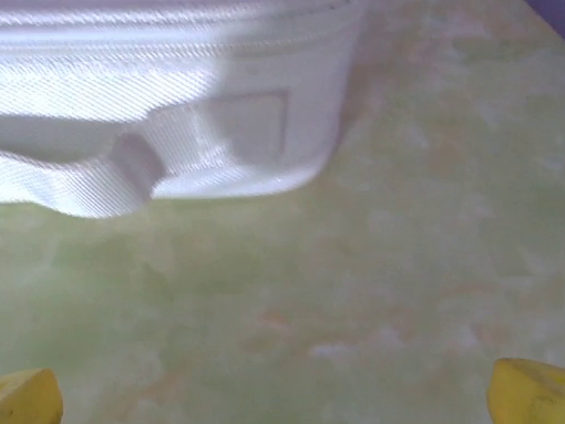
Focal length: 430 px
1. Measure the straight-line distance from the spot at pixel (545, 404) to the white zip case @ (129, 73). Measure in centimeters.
12.9 cm
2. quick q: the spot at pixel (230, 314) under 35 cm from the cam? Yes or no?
Yes.
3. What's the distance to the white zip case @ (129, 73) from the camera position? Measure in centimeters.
12.6 cm, roughly.
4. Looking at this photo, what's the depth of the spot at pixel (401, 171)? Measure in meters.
Close to 0.213 m.
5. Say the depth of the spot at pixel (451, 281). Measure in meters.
It's roughly 0.181 m from the lens.
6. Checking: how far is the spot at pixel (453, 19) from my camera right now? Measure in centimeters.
I'd say 29.4 cm.
